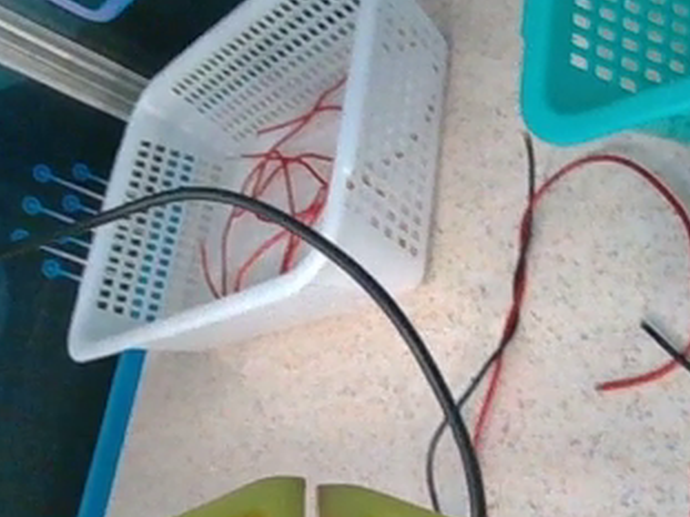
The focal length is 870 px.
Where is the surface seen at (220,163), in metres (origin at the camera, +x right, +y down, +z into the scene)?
(-0.115, -0.088, 0.795)

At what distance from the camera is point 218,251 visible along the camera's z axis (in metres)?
0.762

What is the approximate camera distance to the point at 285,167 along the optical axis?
2.346 ft

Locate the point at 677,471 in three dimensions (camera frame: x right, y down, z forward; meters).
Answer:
(0.139, 0.089, 0.375)

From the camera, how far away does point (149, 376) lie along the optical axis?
0.808 metres

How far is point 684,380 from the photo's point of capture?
0.386 meters

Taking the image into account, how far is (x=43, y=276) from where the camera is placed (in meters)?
0.859

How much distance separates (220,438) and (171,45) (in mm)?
415

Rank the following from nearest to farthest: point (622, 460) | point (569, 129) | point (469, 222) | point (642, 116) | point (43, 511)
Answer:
point (642, 116)
point (569, 129)
point (622, 460)
point (469, 222)
point (43, 511)

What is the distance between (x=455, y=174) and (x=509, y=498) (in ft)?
0.684

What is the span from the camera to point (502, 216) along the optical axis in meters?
0.510

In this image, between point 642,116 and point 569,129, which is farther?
point 569,129

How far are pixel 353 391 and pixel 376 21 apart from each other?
23.1 centimetres

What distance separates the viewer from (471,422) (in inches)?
18.71

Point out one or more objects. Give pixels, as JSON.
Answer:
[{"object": "black cable", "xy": [325, 245]}]

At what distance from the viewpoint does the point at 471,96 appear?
1.876 feet

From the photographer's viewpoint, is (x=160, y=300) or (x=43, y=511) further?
(x=43, y=511)

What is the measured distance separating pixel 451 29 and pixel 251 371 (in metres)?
0.294
